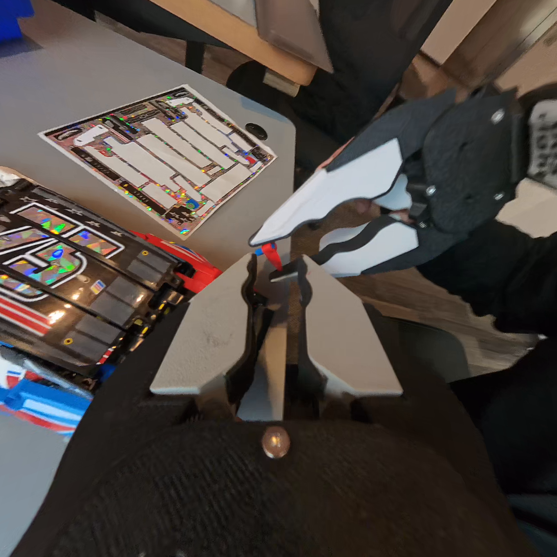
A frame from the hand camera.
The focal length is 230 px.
closer to viewer the grey table at column 90, row 90 vs the surface at column 117, row 350 = the surface at column 117, row 350
distance from camera to the sticker sheet at column 156, row 159 = 25.2 cm
point-to-point distance the surface at column 116, row 130–the grey table at column 90, row 90 = 6.2 cm
depth to the lego car at column 75, row 271 = 12.0 cm
